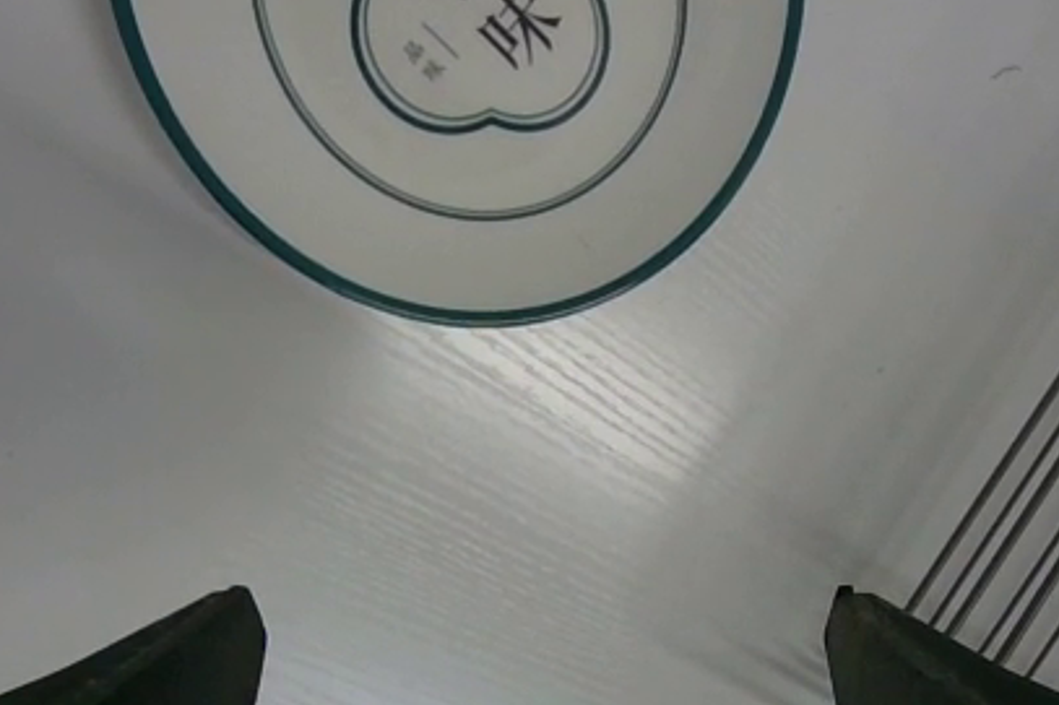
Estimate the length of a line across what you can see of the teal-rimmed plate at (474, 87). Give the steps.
True size ≈ 17.1 cm
Edge pixels: (144, 92), (784, 92)
Size in pixels = 784 - 144 = 640 px
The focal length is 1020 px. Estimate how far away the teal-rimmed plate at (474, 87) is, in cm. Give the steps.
Depth = focal length * true size / size in pixels = 1020 * 17.1 / 640 = 27.3 cm
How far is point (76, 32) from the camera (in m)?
0.236
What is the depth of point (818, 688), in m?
0.379
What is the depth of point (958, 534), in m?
0.382
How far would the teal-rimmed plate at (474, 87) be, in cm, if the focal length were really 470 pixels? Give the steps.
Depth = focal length * true size / size in pixels = 470 * 17.1 / 640 = 12.6 cm
